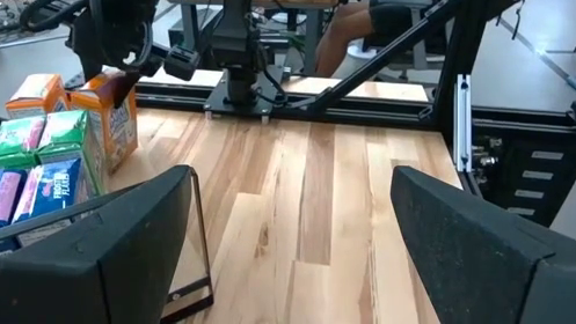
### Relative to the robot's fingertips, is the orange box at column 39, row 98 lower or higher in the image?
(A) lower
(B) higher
B

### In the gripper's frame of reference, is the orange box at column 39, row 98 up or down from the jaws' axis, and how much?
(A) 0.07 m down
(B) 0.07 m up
A

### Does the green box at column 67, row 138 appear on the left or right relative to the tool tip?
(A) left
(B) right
A

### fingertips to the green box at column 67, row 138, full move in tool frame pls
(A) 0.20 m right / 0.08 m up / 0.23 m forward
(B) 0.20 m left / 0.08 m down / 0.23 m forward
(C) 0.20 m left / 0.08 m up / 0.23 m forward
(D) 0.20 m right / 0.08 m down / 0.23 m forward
B

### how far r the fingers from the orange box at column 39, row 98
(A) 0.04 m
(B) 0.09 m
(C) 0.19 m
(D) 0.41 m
D

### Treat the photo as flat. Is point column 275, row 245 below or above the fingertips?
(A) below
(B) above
A

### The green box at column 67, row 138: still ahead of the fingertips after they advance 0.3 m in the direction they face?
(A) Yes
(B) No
B

